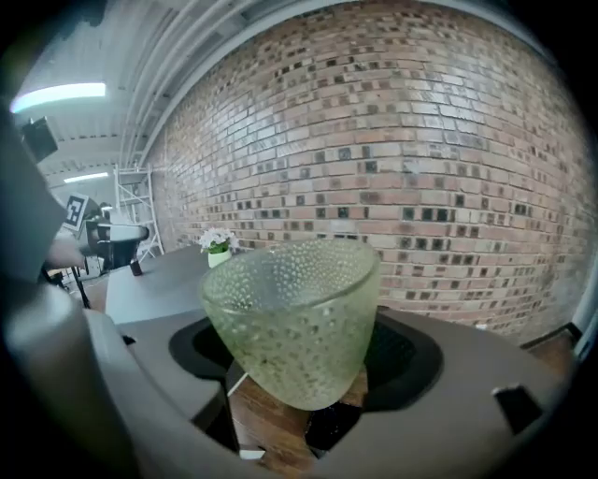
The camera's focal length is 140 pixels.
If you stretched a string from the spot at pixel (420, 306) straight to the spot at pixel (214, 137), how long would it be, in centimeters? It's about 160.3 cm.
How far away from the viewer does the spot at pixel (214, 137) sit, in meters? About 0.793 m.
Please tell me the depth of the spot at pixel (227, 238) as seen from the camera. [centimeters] Its depth is about 66.1 cm.
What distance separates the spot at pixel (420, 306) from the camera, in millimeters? Around 512 mm.
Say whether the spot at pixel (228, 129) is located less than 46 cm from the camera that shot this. no
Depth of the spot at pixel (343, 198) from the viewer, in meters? It's roughly 0.566 m from the lens.
